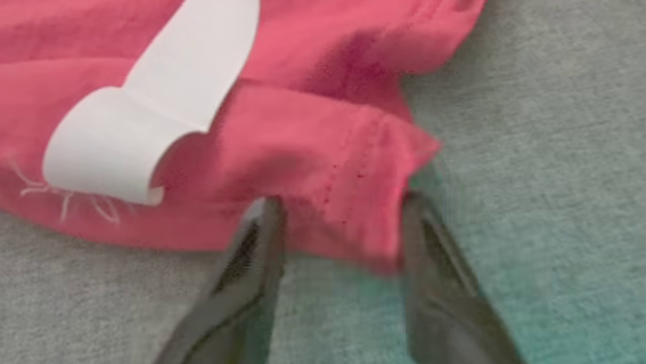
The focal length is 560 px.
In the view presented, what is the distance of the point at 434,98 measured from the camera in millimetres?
143

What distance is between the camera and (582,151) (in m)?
0.126

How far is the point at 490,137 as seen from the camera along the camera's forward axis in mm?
133

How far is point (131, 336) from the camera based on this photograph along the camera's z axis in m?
0.121

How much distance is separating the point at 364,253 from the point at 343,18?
64mm

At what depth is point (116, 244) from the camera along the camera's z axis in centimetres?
13.2

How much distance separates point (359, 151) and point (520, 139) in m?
0.045

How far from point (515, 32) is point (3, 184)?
13.6 centimetres

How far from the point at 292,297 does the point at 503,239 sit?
0.046 metres

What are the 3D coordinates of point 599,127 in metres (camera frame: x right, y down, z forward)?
(0.065, -0.013, 0.129)

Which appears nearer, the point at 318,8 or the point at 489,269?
the point at 489,269

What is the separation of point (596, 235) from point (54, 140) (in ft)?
0.377

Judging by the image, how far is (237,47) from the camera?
13.6 cm

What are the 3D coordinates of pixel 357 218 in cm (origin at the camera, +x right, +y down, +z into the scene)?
(0.7, 0.7, 10.8)

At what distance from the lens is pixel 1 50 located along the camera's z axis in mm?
161

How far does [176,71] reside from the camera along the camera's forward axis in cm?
13.1

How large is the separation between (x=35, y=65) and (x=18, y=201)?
0.033 metres

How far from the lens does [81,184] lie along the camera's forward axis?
11.9 centimetres

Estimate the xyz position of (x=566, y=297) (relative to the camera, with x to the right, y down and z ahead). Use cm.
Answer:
(4.8, 2.2, 10.9)

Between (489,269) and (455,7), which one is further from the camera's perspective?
(455,7)

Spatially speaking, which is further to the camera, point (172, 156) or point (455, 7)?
point (455, 7)
